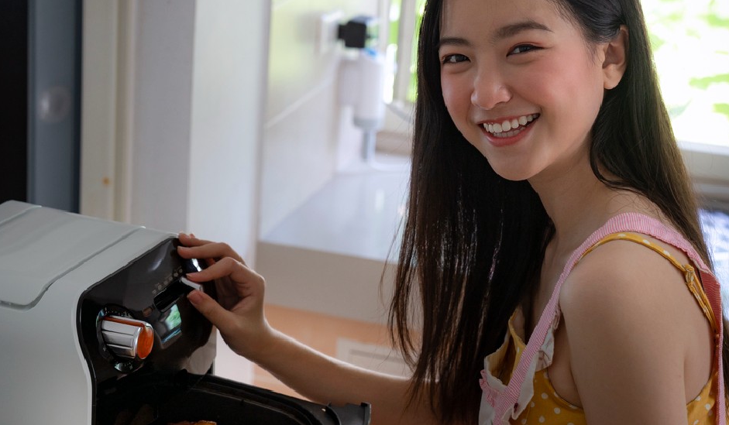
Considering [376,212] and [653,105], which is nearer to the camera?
[653,105]

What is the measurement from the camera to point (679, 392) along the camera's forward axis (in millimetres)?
907

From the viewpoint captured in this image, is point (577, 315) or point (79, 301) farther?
point (577, 315)

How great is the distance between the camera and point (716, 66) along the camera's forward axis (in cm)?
221

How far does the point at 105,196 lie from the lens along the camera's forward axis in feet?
4.72

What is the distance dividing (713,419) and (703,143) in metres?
1.38

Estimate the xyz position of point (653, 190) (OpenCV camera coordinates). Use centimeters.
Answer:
(33, -3, 107)

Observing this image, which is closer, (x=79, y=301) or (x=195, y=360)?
(x=79, y=301)

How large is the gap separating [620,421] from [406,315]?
0.40 metres

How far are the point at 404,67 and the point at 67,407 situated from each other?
1393mm

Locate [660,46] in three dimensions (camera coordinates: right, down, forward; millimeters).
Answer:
(689, -388, 2206)

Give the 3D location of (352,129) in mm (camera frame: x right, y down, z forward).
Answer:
(-30, -212, 2427)

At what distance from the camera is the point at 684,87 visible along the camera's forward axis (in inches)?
88.1

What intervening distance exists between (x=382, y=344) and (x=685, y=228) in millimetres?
873

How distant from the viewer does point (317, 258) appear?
5.89ft

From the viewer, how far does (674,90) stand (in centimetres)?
225

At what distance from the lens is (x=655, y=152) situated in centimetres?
108

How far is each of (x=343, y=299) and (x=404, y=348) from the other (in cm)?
53

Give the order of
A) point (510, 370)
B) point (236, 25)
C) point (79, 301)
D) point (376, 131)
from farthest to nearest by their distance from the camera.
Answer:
point (376, 131) > point (236, 25) > point (510, 370) > point (79, 301)

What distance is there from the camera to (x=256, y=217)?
181 centimetres

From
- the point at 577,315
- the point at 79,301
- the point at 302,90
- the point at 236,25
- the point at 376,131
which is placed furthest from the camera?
the point at 376,131

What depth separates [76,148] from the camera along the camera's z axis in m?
1.41

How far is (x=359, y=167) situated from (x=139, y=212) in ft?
3.27
